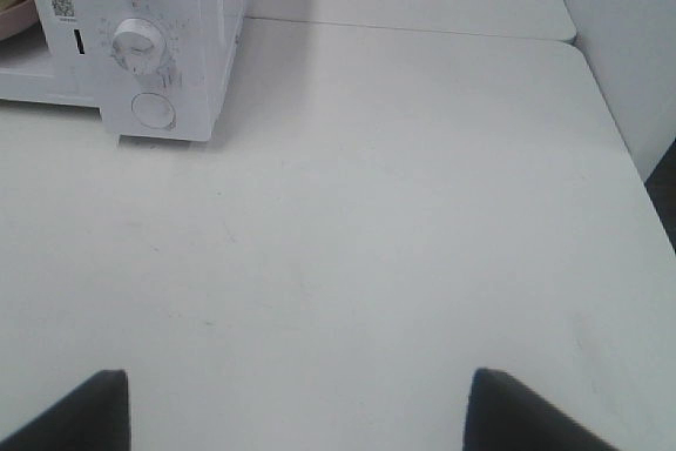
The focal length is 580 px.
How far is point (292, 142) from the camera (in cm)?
54.7
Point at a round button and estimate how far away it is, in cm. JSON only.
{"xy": [153, 110], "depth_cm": 49.4}
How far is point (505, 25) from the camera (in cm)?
70.1
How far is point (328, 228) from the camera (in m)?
0.479
